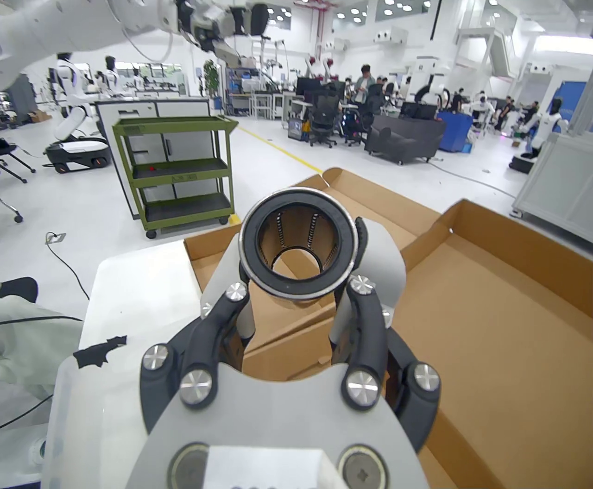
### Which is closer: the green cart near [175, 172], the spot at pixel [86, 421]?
spot at pixel [86, 421]

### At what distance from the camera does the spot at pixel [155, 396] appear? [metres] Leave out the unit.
0.06

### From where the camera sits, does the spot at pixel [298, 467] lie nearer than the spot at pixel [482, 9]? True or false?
True

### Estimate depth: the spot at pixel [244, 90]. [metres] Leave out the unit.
4.82

